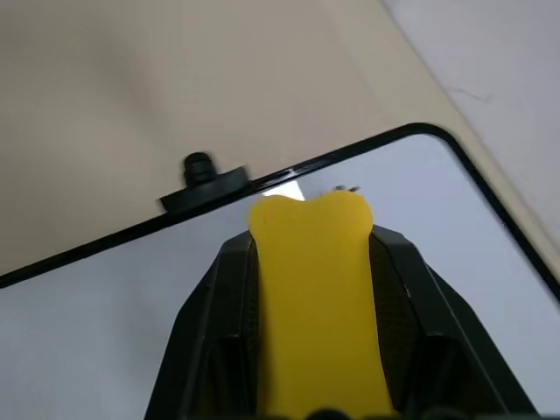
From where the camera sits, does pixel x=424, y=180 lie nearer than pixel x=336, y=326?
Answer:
no
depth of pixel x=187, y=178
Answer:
12.7 cm
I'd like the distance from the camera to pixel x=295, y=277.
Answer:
8.6 cm
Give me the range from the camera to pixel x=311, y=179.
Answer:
12.1 cm
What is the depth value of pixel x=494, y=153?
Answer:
13.8 cm
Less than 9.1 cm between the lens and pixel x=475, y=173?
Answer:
no
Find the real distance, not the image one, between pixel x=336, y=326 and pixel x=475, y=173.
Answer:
8.2 cm
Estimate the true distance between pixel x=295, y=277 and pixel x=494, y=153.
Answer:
10.6 cm
